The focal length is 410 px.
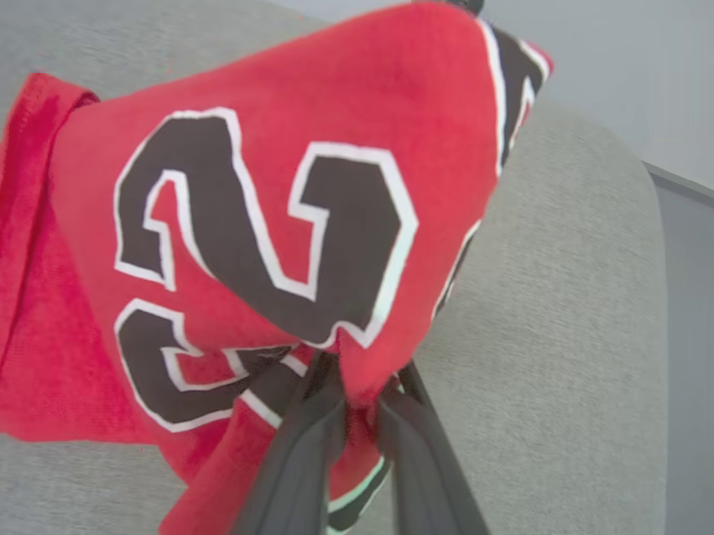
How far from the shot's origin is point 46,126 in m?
0.187

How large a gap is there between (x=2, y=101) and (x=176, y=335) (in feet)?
0.694

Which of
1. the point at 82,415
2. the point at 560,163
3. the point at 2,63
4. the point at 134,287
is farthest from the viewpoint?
the point at 560,163

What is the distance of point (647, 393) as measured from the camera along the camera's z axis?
0.892 ft

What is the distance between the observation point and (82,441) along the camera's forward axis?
0.189 metres

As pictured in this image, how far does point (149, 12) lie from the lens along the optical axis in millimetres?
259

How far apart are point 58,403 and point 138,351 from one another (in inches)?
3.76

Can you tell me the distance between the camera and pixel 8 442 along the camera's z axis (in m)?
0.181

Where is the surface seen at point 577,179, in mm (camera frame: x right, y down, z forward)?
(167, -66, 310)

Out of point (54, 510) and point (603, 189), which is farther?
point (603, 189)

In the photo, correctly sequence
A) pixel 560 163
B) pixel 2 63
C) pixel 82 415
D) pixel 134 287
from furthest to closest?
pixel 560 163 > pixel 2 63 > pixel 82 415 > pixel 134 287

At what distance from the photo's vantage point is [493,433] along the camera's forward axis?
0.238m

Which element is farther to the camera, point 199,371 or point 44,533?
point 44,533

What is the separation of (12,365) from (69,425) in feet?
0.118

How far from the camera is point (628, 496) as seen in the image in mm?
249

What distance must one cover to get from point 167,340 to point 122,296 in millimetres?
19

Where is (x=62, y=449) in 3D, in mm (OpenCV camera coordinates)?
(-136, 84, 186)

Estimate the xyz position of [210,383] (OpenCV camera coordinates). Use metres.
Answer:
(-0.041, 0.033, 0.115)

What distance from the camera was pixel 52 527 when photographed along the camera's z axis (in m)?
0.180

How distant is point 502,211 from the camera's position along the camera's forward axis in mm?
283

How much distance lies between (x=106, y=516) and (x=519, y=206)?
0.969 feet

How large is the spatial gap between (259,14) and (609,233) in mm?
296

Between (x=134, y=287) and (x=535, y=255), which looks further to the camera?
(x=535, y=255)
